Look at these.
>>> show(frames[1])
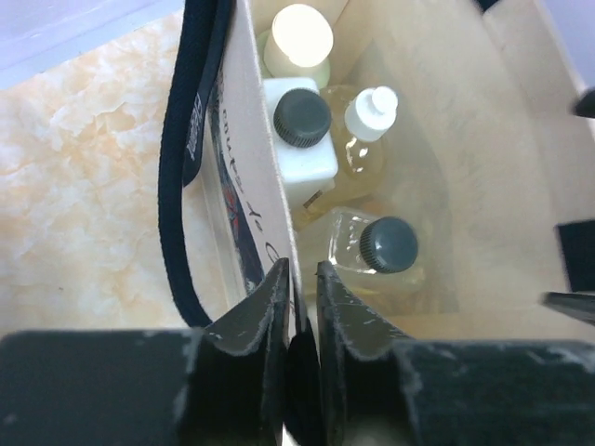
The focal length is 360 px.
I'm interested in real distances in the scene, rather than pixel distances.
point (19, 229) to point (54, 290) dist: 6.3 centimeters
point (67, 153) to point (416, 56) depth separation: 8.5 centimeters
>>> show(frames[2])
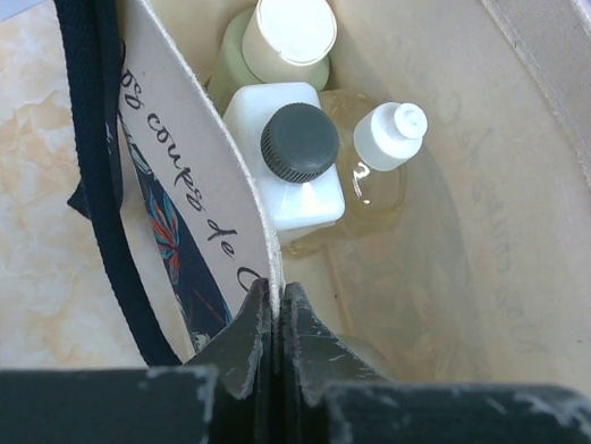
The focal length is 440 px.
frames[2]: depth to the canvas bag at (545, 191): 21.4 centimeters
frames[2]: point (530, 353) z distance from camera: 22.1 centimeters
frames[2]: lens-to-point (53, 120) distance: 33.5 centimeters
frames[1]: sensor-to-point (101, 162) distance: 35.1 centimeters
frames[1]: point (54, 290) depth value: 31.7 centimeters
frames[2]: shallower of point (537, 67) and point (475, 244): Point (537, 67)
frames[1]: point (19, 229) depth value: 31.9 centimeters
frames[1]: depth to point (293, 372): 11.8 centimeters
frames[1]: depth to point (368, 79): 30.5 centimeters
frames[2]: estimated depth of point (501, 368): 23.6 centimeters
